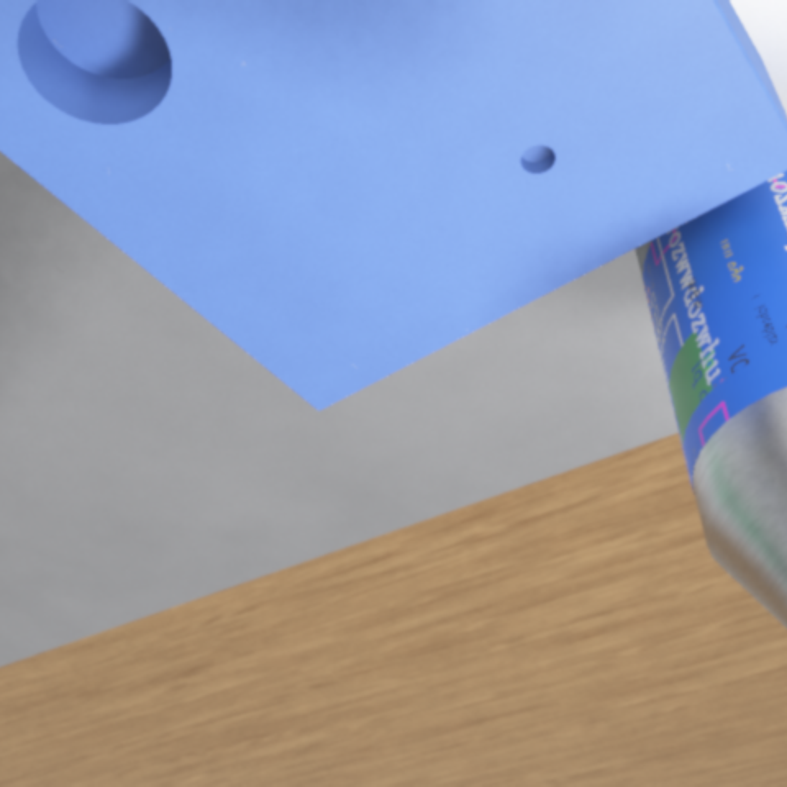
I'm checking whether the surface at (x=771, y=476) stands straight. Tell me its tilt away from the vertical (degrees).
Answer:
28°
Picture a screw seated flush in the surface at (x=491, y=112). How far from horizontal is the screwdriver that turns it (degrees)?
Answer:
90°
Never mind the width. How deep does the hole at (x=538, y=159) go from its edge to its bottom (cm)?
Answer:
0.4 cm
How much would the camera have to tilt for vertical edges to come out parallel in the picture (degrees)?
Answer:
42°
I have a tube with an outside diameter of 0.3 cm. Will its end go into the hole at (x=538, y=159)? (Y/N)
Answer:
Y
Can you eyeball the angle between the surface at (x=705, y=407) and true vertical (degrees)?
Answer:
0°
